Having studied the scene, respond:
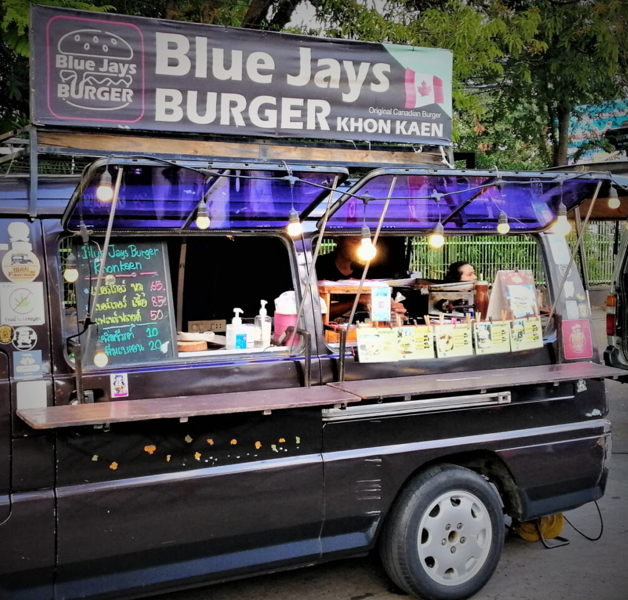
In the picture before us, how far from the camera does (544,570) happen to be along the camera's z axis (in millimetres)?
4462

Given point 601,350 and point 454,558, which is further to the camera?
point 601,350

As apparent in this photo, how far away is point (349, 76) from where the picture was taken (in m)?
4.45

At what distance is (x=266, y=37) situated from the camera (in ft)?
13.8

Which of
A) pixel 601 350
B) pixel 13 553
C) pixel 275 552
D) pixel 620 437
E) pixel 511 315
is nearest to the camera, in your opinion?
pixel 13 553

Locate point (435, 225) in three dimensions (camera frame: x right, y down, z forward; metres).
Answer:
(0.79, -0.48, 4.48)

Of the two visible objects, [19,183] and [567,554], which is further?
[567,554]

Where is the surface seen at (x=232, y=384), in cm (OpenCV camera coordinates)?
(-42, 43, 357)

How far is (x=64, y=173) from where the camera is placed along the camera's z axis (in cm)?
374

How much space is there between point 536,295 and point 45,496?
10.9 ft

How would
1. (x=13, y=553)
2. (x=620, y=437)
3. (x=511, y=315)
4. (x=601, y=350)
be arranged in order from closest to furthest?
(x=13, y=553)
(x=511, y=315)
(x=620, y=437)
(x=601, y=350)

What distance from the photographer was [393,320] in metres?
4.43

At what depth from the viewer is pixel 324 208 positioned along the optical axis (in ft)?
13.1

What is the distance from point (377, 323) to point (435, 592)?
1.57m

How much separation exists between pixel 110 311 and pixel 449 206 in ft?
7.26

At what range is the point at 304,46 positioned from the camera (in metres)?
4.26

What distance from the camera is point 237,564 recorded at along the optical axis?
345 centimetres

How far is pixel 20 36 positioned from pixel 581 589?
6797 millimetres

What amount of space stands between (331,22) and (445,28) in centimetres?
180

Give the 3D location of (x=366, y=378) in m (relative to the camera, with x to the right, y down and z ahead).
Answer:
(0.29, 0.44, 3.88)

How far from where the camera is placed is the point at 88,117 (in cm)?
377

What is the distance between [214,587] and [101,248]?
2.18 m

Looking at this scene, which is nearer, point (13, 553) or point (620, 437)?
point (13, 553)
